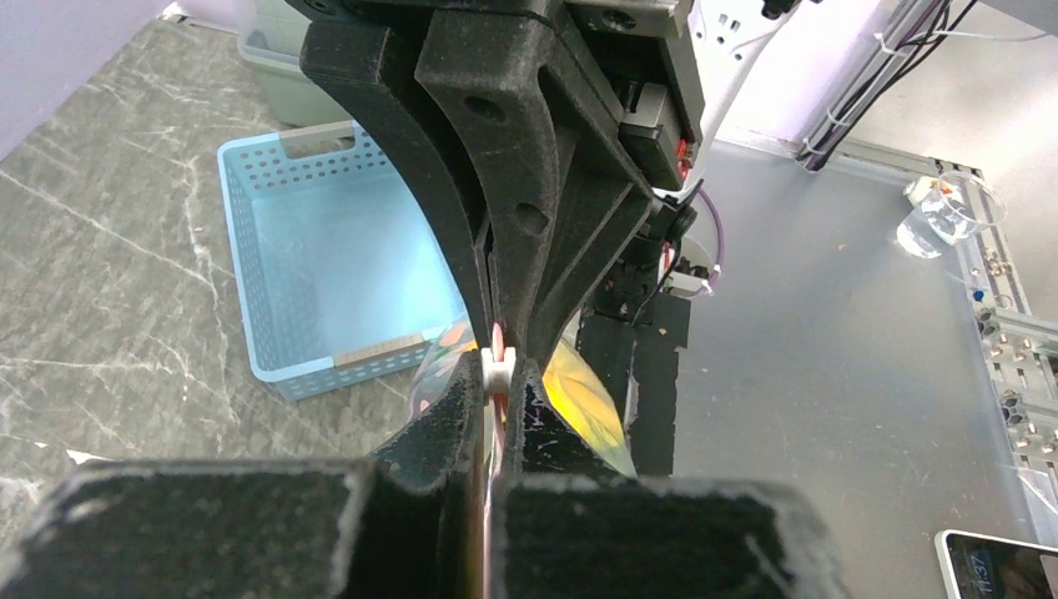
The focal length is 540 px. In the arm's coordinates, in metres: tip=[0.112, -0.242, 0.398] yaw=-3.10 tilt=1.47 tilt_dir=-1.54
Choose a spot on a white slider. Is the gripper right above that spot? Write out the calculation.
White slider: pixel (499, 366)
Where the gripper would land: (468, 561)
Error right in the image ≈ -0.002 m
Error up in the image ≈ -0.008 m (measured parallel to the ground, though from here the point appears above the landing spot)
Image right, in the arm's axes = (cos(yaw), sin(yaw)) = (cos(-3.10), sin(-3.10)) = (-0.999, -0.042)
Image up, in the arm's axes = (-sin(yaw), cos(yaw)) = (0.042, -0.999)
Move = error right × image right + error up × image up = -0.002 × (-0.999, -0.042) + (-0.008) × (0.042, -0.999) = (0.002, 0.008) m
Target = tip + move = (0.112, -0.242) + (0.002, 0.008) = (0.114, -0.234) m
Distance to move = √(0.002² + 0.008²) = 0.008 m
Lined up (within 0.02 m)? 0.008 < 0.02, so yes
